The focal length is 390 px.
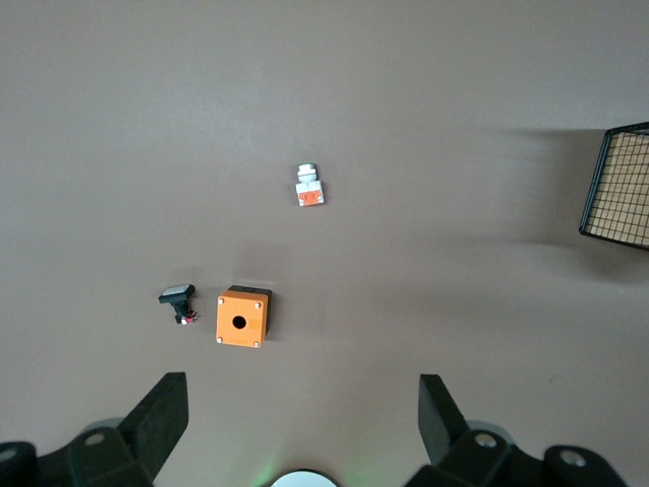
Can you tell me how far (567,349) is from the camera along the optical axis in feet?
2.093

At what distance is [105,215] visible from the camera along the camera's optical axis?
25.87 inches

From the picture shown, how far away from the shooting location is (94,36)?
60.4 cm

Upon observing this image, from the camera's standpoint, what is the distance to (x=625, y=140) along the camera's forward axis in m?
0.555

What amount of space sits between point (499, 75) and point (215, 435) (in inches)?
30.33

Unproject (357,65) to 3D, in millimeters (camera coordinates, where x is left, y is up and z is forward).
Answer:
(-44, 272, 583)

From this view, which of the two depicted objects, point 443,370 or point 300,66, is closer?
point 300,66

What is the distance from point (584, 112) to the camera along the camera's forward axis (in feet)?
1.868

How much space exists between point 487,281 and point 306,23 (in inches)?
19.01

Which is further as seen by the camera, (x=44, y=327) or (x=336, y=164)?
(x=44, y=327)

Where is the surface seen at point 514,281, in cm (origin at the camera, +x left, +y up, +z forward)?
(-29.8, -5.4, 62.4)

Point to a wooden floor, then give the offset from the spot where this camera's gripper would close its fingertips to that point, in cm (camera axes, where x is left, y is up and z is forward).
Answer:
(621, 187), offset (-42.9, 14.9, 39.1)

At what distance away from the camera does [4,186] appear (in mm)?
660

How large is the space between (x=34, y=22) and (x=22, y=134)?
6.79 inches

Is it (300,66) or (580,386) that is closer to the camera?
(300,66)

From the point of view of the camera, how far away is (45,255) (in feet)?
2.226

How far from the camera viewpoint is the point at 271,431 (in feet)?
2.336

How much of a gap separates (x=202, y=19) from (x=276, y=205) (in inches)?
11.78
